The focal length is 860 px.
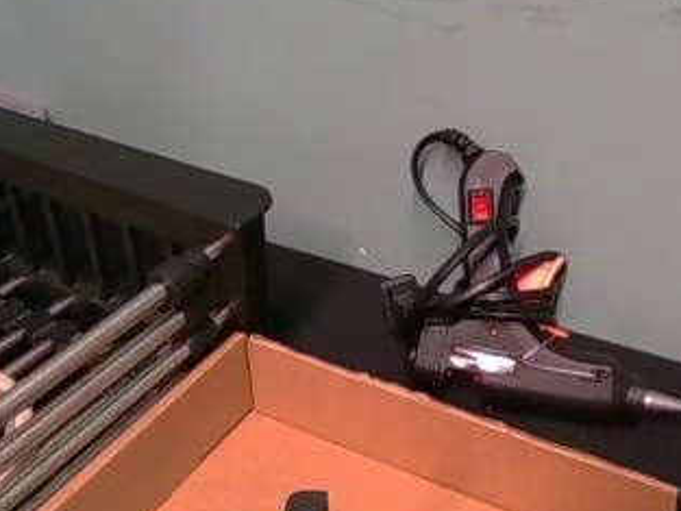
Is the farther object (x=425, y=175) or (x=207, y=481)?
(x=425, y=175)

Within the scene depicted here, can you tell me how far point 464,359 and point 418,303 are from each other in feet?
0.109

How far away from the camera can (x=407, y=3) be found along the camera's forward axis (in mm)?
373

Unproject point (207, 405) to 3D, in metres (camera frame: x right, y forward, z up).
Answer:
(-0.051, 0.346, -0.059)

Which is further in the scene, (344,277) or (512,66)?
(344,277)

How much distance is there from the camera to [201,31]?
441 mm

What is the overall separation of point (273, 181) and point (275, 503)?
0.189 m

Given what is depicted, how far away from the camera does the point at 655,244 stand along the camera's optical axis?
0.367 m

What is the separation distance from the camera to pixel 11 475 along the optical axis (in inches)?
10.94

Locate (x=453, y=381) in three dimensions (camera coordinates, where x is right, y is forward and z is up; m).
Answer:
(0.049, 0.370, -0.055)

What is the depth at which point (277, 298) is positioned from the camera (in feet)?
1.466

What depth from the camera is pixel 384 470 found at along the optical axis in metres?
0.346

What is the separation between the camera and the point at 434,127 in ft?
1.302

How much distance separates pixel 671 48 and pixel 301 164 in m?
0.199

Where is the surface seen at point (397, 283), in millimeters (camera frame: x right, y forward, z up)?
(27, 408, -13)

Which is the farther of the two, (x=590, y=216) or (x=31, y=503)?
(x=590, y=216)

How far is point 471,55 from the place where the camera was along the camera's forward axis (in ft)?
1.209

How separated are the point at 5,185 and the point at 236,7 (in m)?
0.133

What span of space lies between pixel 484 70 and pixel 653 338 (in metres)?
0.150

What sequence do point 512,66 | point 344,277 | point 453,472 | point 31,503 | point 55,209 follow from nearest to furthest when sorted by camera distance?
point 31,503
point 453,472
point 512,66
point 55,209
point 344,277

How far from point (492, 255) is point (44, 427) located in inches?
7.38

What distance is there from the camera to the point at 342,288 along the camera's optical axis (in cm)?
45.4

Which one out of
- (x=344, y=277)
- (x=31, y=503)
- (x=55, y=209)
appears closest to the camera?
(x=31, y=503)
